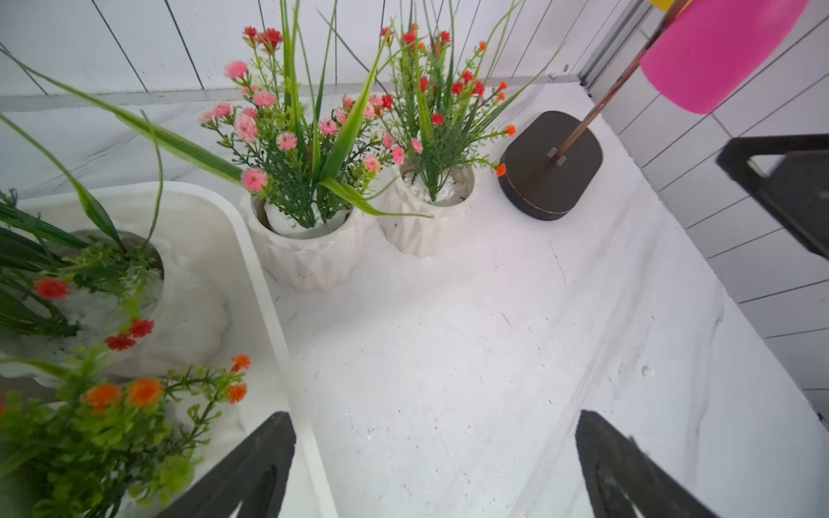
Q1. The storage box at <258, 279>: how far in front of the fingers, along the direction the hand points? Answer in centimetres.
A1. Around 9.7 centimeters.

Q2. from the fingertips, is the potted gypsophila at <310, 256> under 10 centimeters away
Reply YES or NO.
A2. NO.

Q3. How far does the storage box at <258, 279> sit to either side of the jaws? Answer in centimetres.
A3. 10.7 centimeters left.

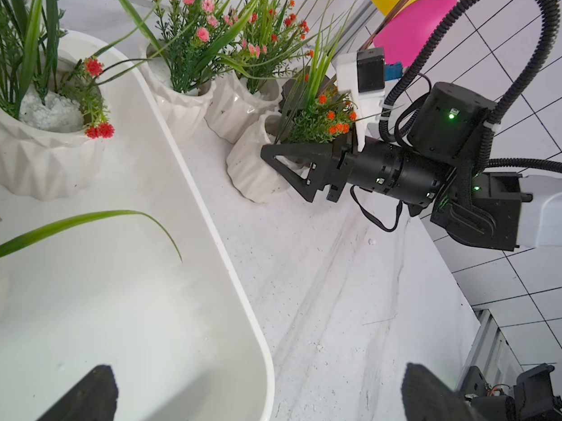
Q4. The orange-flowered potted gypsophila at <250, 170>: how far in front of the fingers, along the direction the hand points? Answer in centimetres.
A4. Around 29.4 centimeters.

